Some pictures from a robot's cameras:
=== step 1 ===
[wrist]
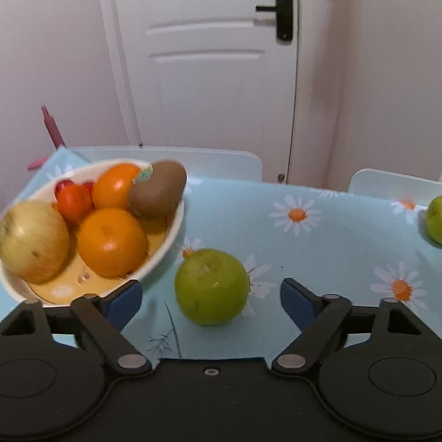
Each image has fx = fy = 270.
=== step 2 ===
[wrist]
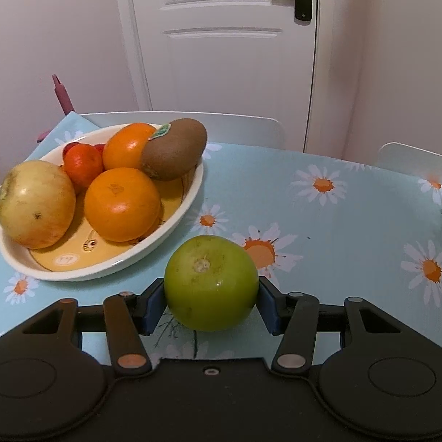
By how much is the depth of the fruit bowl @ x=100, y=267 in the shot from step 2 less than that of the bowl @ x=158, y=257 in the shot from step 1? 0.042 metres
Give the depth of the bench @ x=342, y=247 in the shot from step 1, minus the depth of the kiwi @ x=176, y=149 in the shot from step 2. 0.047 metres
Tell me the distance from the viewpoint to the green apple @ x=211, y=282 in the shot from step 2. 0.118 metres
